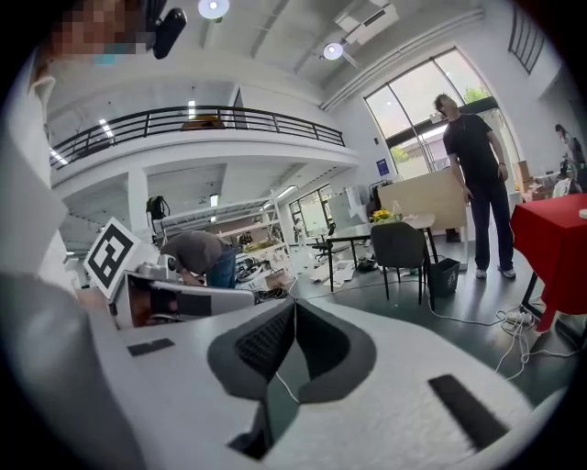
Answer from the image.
* **far object the railed mezzanine at (201, 117) vs the spot at (375, 181):** the spot at (375, 181)
* **dist the spot at (274, 285) to the spot at (287, 288):** 1.2 feet
* **the spot at (274, 285) or the spot at (386, 128) nearer camera:** the spot at (274, 285)
* **the spot at (393, 315) z distance from camera:** 3.2 feet
* **more distant of the spot at (287, 288) / the spot at (213, 187):** the spot at (213, 187)
* **lens-to-spot at (306, 178) distance:** 17.3 feet
